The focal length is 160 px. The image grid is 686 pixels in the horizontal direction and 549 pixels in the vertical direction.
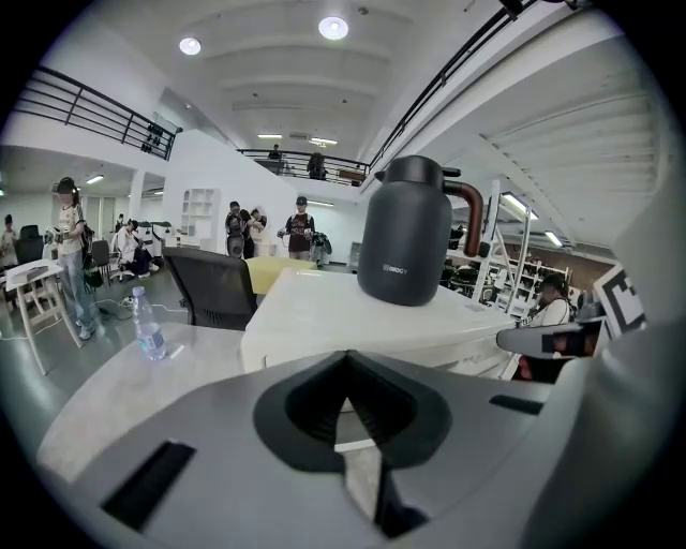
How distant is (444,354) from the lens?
162 millimetres

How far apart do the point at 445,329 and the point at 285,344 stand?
17.1 cm

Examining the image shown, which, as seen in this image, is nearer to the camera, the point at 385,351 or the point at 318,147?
the point at 385,351

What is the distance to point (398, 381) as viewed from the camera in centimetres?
6.3

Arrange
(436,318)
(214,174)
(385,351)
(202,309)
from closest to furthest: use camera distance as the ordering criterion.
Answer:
(385,351) < (436,318) < (202,309) < (214,174)

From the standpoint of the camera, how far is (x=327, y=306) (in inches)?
7.40

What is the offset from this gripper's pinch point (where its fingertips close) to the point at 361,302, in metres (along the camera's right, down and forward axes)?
(0.017, -0.011, 0.104)

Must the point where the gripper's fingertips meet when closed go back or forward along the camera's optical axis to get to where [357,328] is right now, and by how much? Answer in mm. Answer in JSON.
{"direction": "forward", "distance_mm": 39}

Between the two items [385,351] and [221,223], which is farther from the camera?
[221,223]

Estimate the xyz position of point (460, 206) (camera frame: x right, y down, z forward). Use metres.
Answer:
(1.071, -0.600, 1.226)

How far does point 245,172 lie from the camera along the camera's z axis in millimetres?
2986

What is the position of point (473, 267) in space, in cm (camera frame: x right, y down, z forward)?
(119.4, -3.9, 124.7)

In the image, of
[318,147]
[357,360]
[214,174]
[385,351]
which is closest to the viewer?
[357,360]

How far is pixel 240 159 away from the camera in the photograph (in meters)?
2.865

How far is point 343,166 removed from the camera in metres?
5.000

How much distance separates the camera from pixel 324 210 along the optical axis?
5.393 meters

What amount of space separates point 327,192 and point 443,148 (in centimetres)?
410.0

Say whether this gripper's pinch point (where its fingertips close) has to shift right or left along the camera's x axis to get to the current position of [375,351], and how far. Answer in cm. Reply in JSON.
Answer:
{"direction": "right", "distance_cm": 2.1}

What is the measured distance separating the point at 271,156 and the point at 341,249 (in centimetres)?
403.6

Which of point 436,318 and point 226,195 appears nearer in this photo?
point 436,318

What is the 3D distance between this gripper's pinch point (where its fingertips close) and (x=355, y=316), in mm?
62

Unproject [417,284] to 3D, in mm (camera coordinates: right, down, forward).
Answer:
(100, 17, 205)

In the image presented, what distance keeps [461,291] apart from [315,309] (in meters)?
1.555

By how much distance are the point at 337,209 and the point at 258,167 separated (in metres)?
2.955

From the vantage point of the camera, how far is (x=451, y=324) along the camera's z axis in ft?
0.585

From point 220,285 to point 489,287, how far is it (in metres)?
1.941

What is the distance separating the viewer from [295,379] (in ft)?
0.213
